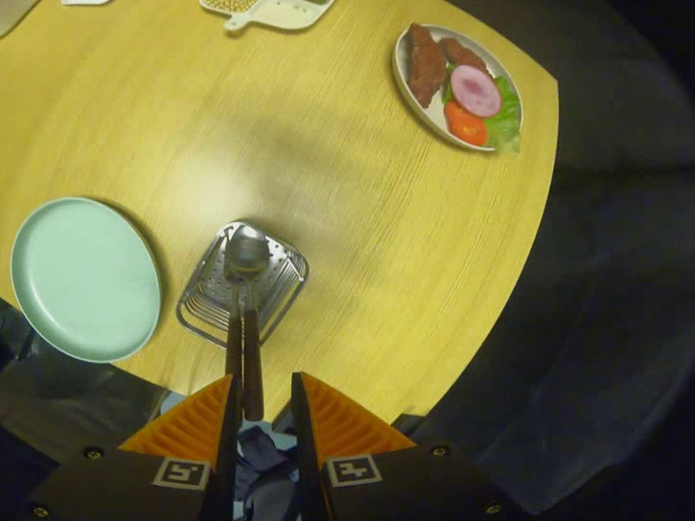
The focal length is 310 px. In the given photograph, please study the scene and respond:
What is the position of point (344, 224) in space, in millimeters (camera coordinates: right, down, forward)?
(-2, -41, 315)

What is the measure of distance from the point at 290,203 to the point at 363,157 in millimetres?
94

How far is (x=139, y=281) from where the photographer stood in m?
0.266

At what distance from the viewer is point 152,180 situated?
0.259 meters

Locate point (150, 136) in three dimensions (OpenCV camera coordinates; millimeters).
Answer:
(-192, -148, 249)

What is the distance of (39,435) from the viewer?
171 millimetres

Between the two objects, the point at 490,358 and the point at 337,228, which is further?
the point at 490,358

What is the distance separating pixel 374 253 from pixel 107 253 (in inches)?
11.05

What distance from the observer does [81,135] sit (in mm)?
223

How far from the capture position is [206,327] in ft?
0.985

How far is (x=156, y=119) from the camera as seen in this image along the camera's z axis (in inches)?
9.71

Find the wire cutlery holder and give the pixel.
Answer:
(242, 283)

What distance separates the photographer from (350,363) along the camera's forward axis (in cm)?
34.8

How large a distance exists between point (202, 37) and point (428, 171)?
1.007 feet

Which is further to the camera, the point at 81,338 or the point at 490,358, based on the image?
the point at 490,358

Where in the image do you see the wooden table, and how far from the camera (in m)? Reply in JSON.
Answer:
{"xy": [318, 186], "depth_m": 0.302}

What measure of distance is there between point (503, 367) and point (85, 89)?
0.761m

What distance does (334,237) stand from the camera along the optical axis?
31.5 centimetres

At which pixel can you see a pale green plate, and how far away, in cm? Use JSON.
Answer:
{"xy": [85, 277], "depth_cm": 25.0}
